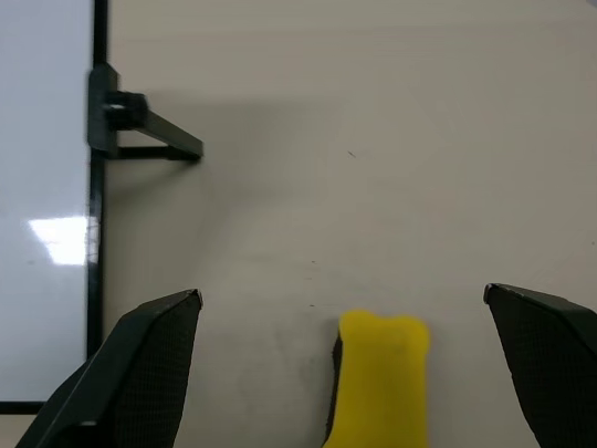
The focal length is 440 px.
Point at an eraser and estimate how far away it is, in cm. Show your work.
Position in the image: (377, 412)
Opposite edges: (331, 408), (427, 420)
Size in the image = √((427 − 331)² + (420 − 408)²) = 97 px
True size ≈ 3.5 cm
Distance = focal length × true size ÷ size in the image = 440 × 3.5 ÷ 97 = 15.9 cm
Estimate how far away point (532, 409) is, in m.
0.08
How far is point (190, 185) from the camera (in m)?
0.23
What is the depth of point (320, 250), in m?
0.22
